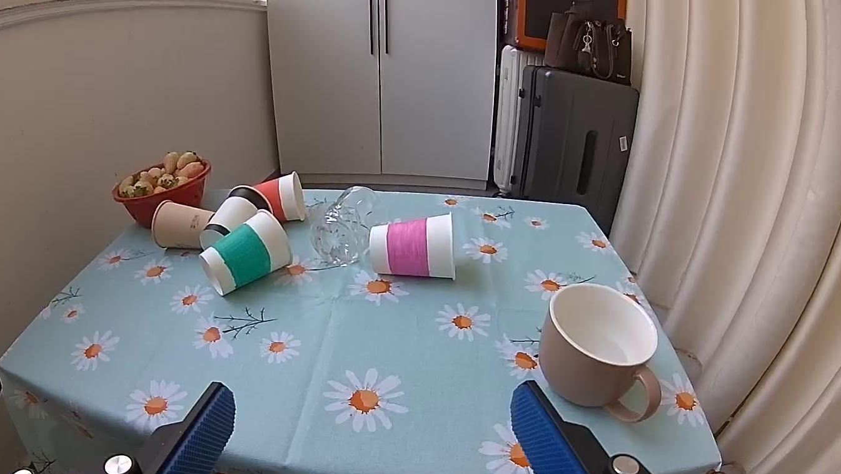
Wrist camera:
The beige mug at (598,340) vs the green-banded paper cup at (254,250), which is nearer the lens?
the beige mug
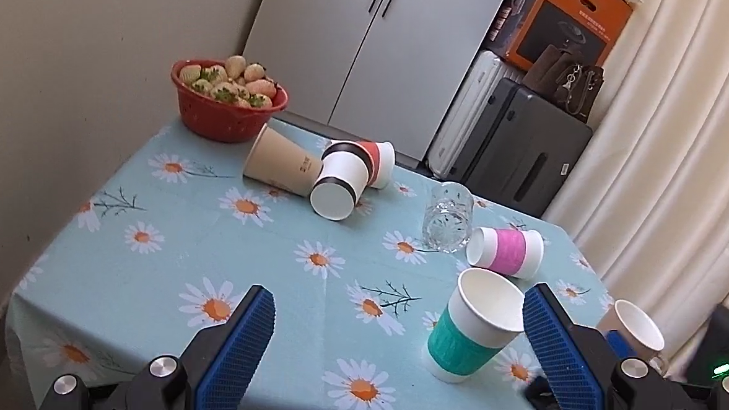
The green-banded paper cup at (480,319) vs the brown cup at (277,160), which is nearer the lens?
the green-banded paper cup
